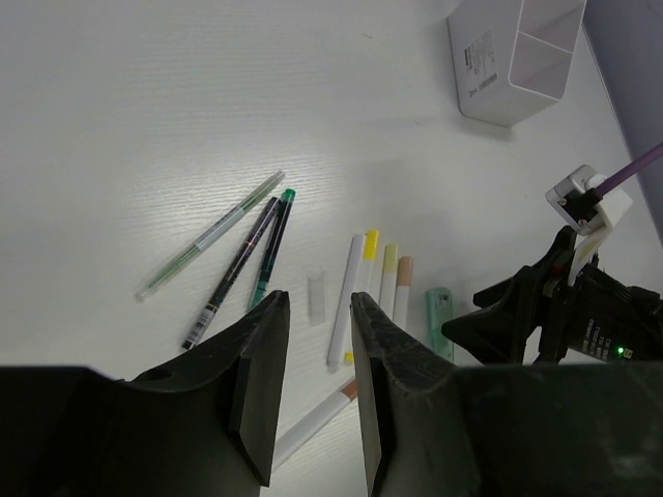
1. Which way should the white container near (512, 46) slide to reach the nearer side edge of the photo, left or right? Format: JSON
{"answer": "right"}
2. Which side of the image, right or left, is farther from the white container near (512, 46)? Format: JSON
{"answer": "left"}
